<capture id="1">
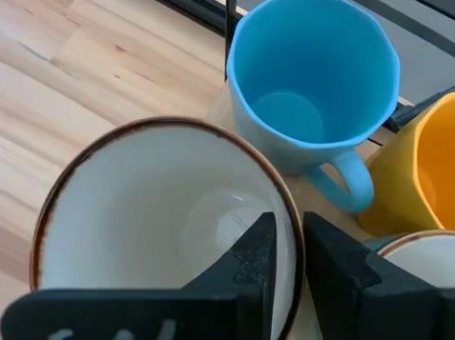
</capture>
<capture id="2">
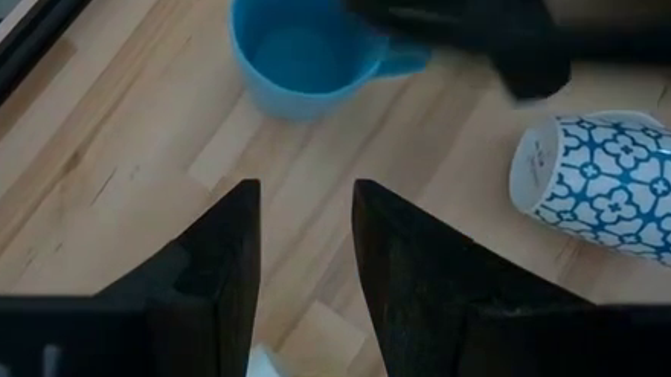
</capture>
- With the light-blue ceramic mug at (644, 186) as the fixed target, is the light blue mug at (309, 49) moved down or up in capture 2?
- Down.
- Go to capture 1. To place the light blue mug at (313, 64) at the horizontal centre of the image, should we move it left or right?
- Left.
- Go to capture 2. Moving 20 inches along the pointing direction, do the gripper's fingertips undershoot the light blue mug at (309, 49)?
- No.
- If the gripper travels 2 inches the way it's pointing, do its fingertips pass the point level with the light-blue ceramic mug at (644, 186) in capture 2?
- No.
